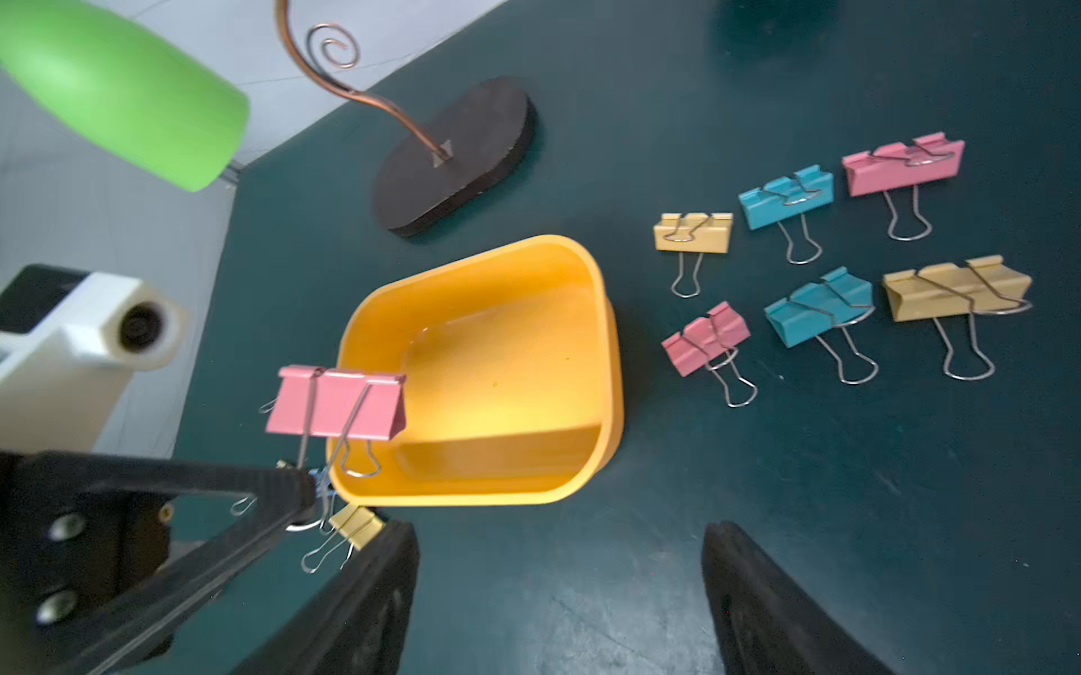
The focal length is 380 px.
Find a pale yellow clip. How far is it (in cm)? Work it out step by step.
Location: (918, 298)
Opposite edges: (955, 265), (961, 314)
Size in pixels = √((961 − 955)² + (314 − 265)²) = 49 px
Real size ≈ 2.9 cm
Depth = focal length × real size / size in pixels = 380 × 2.9 / 49 = 22.5 cm
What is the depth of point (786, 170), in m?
0.278
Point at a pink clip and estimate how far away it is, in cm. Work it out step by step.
Location: (339, 385)
Opposite edges: (276, 398), (404, 409)
Size in pixels = √((404 − 276)² + (409 − 398)²) = 128 px
Real size ≈ 5.1 cm
Depth = focal length × real size / size in pixels = 380 × 5.1 / 128 = 15.1 cm
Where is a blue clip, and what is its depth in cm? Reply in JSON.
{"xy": [786, 205], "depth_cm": 23.9}
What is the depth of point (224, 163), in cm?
27.4
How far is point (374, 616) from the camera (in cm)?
7.5
